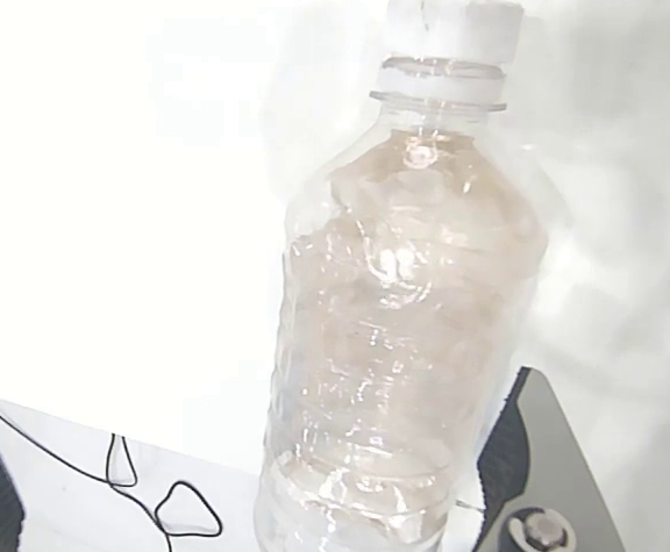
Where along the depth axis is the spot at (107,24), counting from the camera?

19.2 centimeters

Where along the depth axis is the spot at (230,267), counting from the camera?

21.3 centimeters

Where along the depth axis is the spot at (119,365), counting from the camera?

25.0 centimeters

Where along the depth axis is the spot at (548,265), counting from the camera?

18.0 centimeters

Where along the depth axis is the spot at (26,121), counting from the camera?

21.6 centimeters

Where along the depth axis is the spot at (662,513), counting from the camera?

19.7 centimeters

